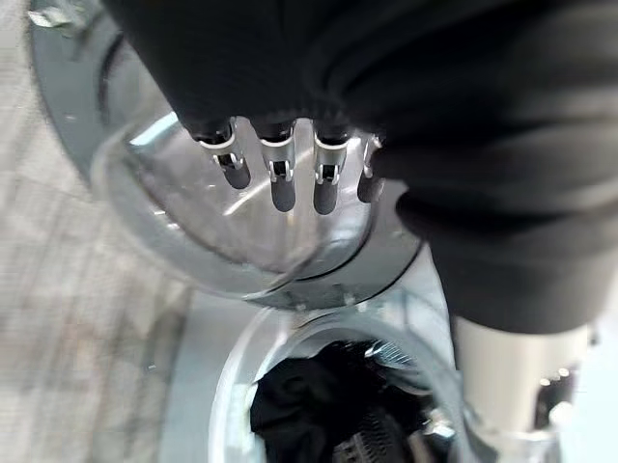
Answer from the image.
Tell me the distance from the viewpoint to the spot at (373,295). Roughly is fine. 37 centimeters
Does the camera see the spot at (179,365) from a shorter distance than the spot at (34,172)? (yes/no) no
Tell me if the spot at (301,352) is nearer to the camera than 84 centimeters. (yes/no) yes
